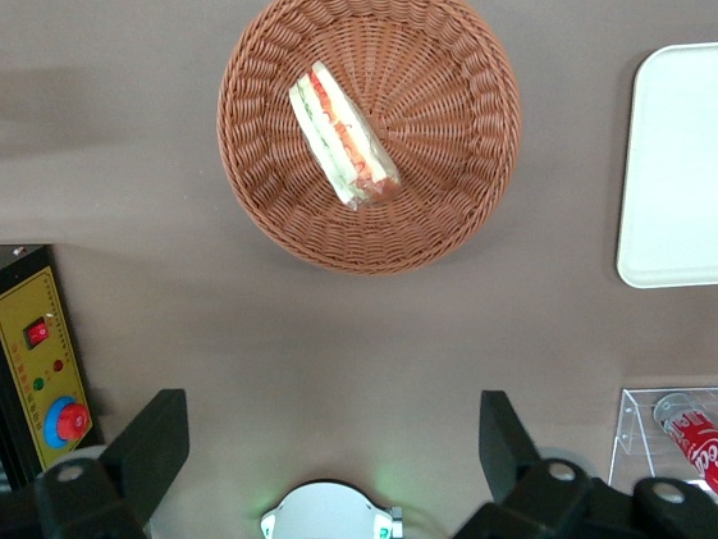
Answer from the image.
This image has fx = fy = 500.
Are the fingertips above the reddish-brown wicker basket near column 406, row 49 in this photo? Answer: No.
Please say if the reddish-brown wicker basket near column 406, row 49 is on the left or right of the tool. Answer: I'd say right.
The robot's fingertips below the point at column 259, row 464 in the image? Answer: No.
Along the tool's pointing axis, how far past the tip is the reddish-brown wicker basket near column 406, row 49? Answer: 0.360m ahead.
